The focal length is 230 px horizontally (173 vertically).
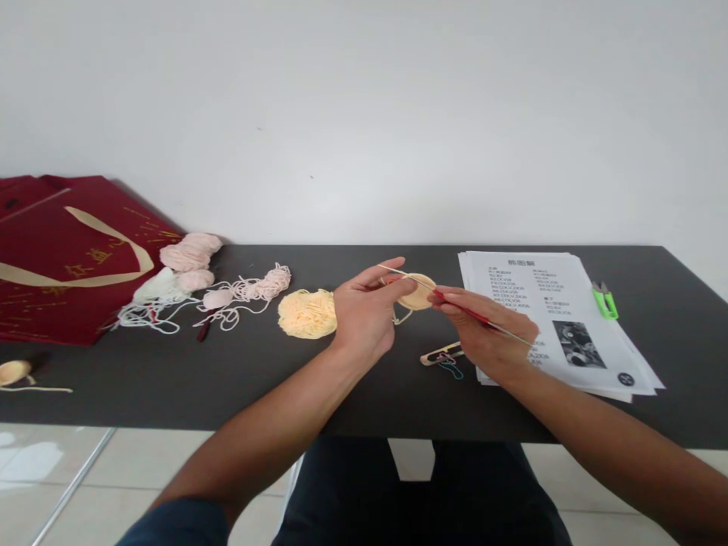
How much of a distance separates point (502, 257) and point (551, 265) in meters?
0.09

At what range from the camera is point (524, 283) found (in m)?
0.39

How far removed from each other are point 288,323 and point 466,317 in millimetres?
247

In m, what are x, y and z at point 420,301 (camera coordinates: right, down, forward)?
(0.067, 0.045, 0.271)

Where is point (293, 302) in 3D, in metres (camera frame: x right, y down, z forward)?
(-0.105, 0.059, 0.370)

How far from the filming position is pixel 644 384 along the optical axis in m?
0.27

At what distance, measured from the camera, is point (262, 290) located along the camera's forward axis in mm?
425

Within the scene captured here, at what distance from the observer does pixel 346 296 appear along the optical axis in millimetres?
256

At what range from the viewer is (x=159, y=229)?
498 mm

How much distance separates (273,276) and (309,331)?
157 millimetres

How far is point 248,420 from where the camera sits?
0.24 meters

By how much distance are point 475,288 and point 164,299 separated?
0.55m

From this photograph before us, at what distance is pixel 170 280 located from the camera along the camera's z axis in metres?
0.48

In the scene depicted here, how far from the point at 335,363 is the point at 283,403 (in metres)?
0.07

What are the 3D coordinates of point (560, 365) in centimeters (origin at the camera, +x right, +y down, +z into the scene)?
(27.1, 16.8, 29.4)

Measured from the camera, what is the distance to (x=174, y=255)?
18.05 inches

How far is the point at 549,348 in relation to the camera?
31.2 cm
